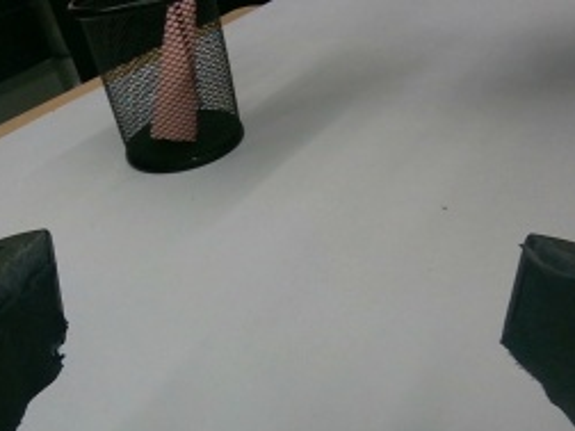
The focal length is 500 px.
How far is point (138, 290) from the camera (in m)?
0.234
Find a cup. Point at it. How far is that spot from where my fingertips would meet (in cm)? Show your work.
Where the fingertips would meet: at (293, 282), depth ≈ 11.2 cm
Cup: at (206, 137), depth ≈ 31.3 cm
Ahead = object depth - fingertip depth = 31.3 - 11.2 = 20.1 cm
Right of the fingertips ≈ -3.7 cm
Down from the fingertips ≈ -8.8 cm
Distance = √(ahead² + right² + down²) = √(20.1² + (-3.7)² + (-8.8)²) = 22.3 cm
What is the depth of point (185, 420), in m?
0.173
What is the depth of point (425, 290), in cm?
20.1
